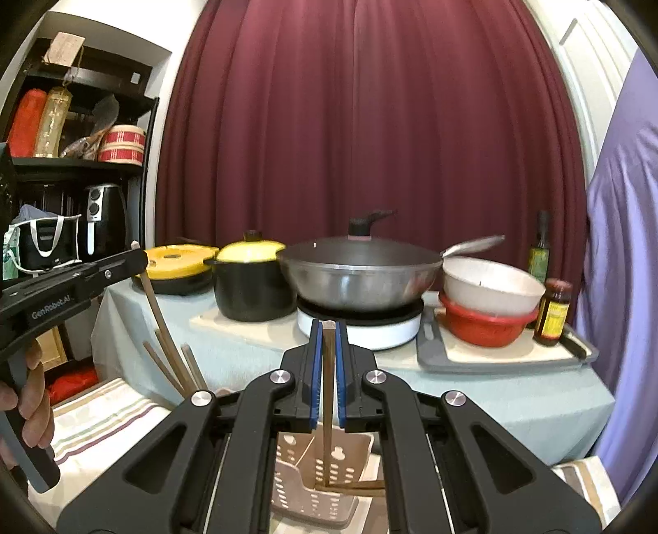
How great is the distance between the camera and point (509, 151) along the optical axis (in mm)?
628

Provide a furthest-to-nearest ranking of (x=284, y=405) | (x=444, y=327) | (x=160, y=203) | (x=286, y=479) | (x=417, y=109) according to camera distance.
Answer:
(x=160, y=203) > (x=417, y=109) > (x=444, y=327) > (x=286, y=479) > (x=284, y=405)

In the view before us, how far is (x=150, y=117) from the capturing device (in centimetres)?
80.3

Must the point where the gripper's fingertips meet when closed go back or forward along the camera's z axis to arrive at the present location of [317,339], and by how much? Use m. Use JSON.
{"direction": "back", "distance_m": 0.026}

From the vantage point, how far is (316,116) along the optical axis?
818 mm

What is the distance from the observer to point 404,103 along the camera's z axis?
2.247 feet

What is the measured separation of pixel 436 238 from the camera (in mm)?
782

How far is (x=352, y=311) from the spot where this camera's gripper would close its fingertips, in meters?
0.287

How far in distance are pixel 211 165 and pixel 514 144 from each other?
3.977ft

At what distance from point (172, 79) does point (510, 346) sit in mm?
1725

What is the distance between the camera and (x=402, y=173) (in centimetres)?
75.0

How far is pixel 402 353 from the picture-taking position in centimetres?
42.8

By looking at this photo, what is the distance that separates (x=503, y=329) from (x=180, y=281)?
0.768 m

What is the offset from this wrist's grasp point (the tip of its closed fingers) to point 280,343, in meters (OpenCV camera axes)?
(-0.097, 0.118, 0.345)

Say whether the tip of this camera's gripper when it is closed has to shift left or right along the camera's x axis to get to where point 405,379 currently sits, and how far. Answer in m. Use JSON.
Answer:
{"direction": "right", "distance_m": 0.124}

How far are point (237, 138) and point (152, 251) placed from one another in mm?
558

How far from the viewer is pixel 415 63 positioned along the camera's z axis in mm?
647

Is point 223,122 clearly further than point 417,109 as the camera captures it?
Yes

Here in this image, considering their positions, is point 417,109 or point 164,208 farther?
point 164,208

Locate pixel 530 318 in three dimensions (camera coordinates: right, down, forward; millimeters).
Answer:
(360, 96, 340)

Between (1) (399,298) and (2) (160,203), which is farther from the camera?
(2) (160,203)

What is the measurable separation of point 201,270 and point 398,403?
2.366 feet

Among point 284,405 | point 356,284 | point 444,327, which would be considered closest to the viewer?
point 284,405

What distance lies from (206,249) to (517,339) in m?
0.935

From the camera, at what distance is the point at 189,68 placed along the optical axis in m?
0.863

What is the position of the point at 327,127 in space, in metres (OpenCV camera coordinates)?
(-0.006, -0.504, 0.833)

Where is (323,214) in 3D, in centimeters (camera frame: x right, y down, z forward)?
(-2.2, -18.3, 90.3)
